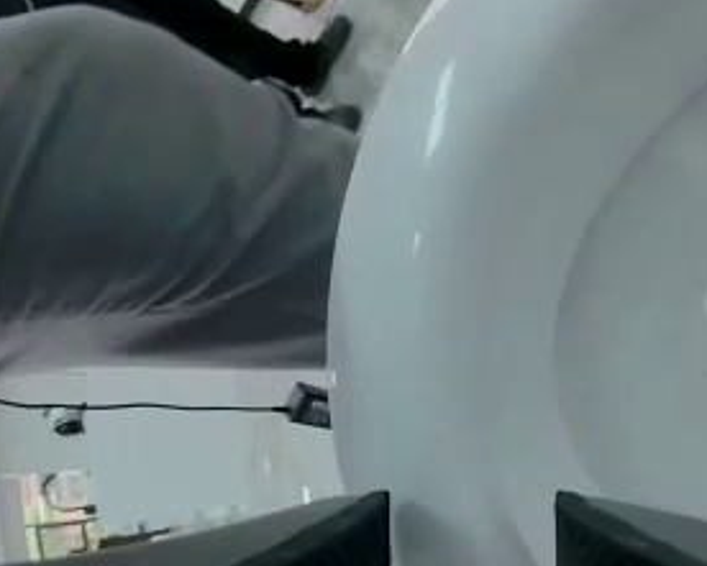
pixel [318, 29] z distance from camera:
4.5 feet.
pixel [316, 21] z distance from camera:
4.7 feet.
pixel [341, 6] distance from lens:
4.2 feet.
